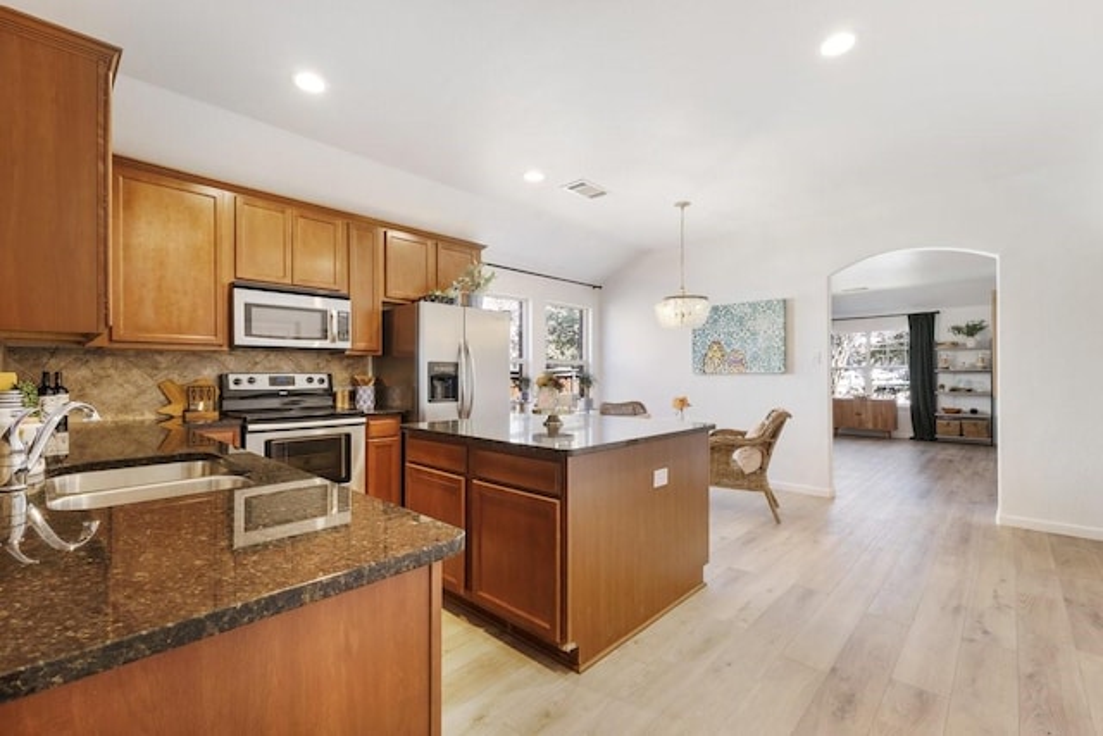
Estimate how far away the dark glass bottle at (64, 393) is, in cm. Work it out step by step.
Endpoints: (58, 370), (64, 432)
True size ≈ 30.8 cm
Apparent size = √((64 − 58)² + (432 − 370)²) = 62 px
Focal length ≈ 520 px
Depth = focal length × true size ÷ apparent size = 520 × 30.8 ÷ 62 = 258.3 cm
